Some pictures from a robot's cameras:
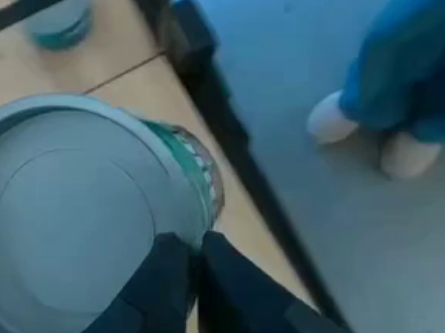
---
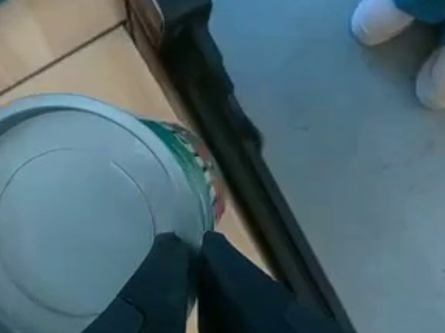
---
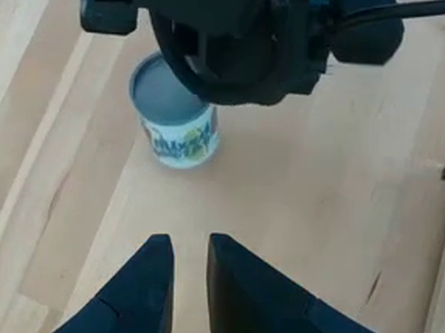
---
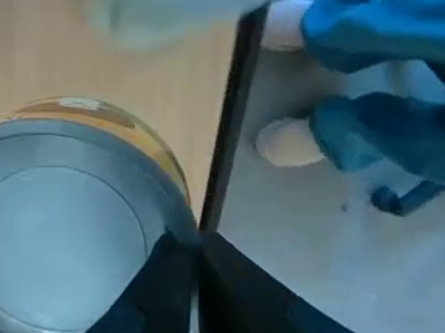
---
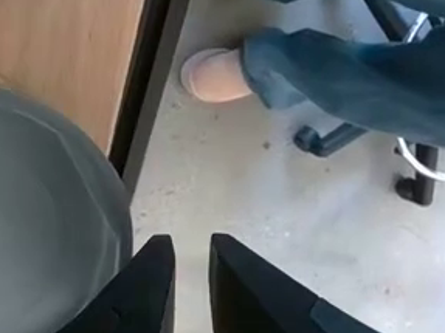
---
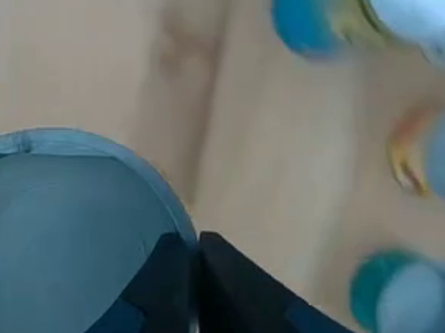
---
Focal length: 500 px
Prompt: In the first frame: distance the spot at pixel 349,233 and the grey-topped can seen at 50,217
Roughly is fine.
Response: ~126 centimetres

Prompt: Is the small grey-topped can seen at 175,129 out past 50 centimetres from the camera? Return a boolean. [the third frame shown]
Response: false

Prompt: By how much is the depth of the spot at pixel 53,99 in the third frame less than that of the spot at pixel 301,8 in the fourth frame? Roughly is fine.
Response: 61 centimetres

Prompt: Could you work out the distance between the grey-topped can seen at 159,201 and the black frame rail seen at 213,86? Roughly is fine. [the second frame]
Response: ~16 centimetres

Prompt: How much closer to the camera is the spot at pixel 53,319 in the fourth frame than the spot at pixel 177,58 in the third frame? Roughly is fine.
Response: 14 centimetres

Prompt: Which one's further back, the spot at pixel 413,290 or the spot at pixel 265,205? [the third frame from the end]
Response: the spot at pixel 413,290

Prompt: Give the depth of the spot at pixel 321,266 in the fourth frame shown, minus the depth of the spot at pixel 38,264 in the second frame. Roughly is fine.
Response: 117 centimetres

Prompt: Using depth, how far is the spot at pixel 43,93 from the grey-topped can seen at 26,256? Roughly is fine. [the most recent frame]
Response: ~24 centimetres

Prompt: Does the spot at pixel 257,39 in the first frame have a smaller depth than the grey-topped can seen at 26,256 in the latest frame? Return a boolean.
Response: false

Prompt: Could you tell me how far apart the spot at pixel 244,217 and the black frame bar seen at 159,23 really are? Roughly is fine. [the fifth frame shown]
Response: ~110 centimetres

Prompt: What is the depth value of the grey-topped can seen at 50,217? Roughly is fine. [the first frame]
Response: ~12 centimetres

